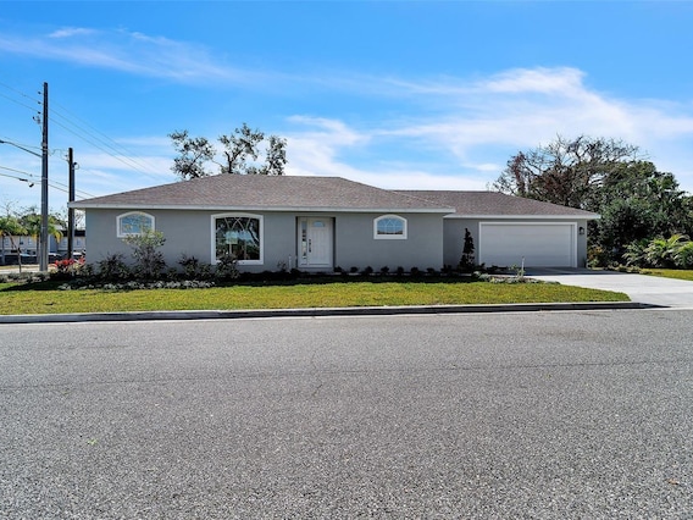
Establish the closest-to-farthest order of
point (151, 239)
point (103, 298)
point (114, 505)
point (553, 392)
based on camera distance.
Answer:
point (114, 505) → point (553, 392) → point (103, 298) → point (151, 239)

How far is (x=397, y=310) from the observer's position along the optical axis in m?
9.93

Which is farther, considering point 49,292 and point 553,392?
point 49,292

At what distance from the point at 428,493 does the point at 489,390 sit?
210 cm

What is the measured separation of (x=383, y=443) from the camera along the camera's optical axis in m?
3.45

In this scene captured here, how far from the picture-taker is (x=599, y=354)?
6178mm

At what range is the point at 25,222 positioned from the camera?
2908cm

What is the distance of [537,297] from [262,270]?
916 cm

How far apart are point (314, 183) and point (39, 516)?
57.6ft

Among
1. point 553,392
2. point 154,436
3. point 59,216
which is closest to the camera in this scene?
point 154,436

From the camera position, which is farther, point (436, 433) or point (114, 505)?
point (436, 433)

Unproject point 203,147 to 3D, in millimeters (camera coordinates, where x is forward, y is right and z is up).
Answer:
(38296, -11287, 8877)

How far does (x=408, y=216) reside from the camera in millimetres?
17577

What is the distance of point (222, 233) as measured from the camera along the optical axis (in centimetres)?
1670

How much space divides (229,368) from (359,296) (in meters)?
6.31

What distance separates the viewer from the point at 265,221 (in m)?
16.8

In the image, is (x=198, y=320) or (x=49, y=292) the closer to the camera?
(x=198, y=320)

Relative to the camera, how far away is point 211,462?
316cm

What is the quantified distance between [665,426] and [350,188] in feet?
52.6

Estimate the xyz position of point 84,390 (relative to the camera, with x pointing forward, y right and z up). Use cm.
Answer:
(470, -253, -126)

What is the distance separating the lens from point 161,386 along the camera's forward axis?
190 inches

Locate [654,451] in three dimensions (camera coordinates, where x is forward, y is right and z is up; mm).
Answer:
(3324, 2077, -1288)

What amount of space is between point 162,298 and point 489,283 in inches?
366
